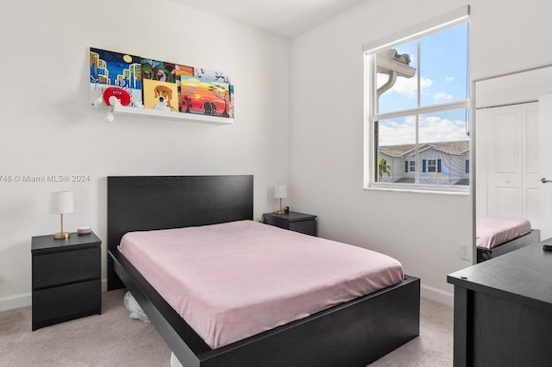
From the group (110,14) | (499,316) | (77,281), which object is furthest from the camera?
(110,14)

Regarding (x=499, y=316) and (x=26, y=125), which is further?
(x=26, y=125)

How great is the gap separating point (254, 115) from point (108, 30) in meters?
1.72

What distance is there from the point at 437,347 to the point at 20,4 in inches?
157

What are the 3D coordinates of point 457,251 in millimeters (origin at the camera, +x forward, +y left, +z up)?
(2717, -1460, -546)

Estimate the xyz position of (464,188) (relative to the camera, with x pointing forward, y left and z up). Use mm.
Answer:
(2777, -1551, -42)

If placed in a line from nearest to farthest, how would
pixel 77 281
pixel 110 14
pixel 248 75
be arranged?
pixel 77 281 → pixel 110 14 → pixel 248 75

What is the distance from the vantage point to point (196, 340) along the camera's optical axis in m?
1.45

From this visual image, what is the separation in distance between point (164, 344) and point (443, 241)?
2273mm

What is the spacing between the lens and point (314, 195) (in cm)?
407

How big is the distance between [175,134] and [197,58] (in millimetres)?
875

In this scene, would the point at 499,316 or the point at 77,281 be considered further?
the point at 77,281

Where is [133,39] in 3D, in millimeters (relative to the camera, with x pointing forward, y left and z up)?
(3185, 1376, 1389)

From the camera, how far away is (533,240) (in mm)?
1991

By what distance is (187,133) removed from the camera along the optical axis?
3.54m

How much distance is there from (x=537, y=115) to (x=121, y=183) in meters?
3.22

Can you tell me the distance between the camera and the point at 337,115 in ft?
12.2

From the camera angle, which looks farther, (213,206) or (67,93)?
(213,206)

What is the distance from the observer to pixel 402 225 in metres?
3.13

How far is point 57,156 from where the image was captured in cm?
284

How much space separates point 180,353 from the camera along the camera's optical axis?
1480 mm

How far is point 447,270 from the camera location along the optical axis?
2801 millimetres

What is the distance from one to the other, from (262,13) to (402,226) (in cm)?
269
